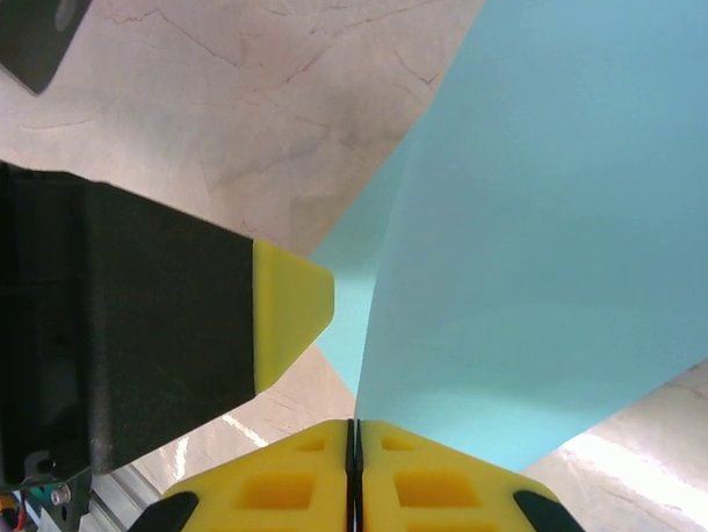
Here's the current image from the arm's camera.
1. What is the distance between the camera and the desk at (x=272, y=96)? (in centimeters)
Approximately 17.1 centimeters.
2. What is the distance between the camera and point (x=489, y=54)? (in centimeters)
Approximately 12.7 centimeters.
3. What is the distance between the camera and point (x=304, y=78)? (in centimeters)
Approximately 16.2 centimeters.
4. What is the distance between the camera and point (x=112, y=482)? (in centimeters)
Approximately 27.1 centimeters.
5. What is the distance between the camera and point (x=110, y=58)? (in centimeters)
Approximately 22.6 centimeters.
